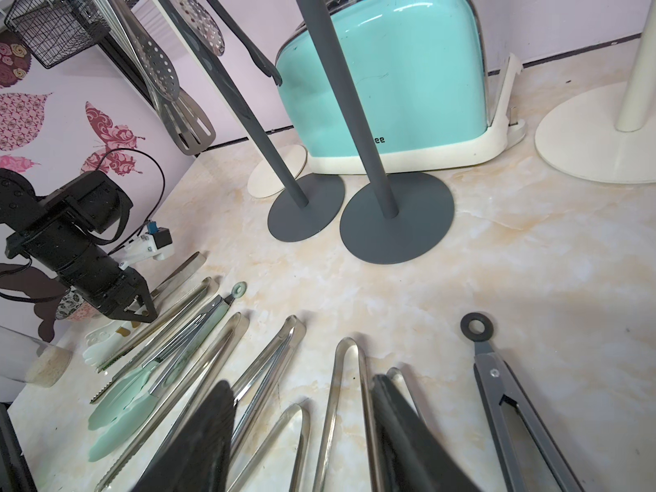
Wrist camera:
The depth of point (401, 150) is 358 mm.
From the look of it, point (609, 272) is 239 mm from the camera.
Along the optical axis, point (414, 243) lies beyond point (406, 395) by 85 mm.
